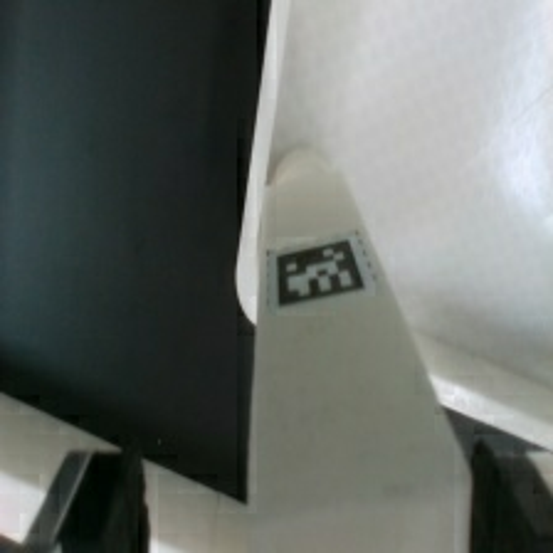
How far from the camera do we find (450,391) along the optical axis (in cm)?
18.6

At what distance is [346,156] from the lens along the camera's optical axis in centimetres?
17.5

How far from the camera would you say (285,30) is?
15.9 centimetres

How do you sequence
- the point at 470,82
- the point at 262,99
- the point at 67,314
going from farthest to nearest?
the point at 67,314 > the point at 470,82 > the point at 262,99

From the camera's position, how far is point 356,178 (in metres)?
0.177

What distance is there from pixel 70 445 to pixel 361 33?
180mm

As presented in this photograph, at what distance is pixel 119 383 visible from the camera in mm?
201

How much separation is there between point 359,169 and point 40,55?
0.141m

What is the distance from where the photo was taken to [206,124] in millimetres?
174

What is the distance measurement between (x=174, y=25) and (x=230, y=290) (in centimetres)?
7.1

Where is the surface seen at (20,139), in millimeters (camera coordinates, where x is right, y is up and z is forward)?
(-116, 33, 175)

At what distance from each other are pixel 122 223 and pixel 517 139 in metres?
0.181

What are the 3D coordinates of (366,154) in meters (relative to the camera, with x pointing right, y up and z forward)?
(0.039, 0.030, 0.175)

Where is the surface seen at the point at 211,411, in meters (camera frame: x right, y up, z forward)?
(-0.036, -0.041, 0.204)

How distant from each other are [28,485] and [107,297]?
5.8cm

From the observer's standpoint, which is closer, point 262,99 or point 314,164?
point 262,99

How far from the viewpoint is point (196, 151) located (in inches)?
6.96

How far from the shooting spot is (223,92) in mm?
171

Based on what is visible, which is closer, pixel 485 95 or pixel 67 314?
pixel 485 95

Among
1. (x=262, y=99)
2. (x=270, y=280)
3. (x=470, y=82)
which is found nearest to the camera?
(x=270, y=280)

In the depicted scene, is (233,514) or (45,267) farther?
(233,514)

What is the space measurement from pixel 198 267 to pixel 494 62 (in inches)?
5.57

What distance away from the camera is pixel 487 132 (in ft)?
0.568
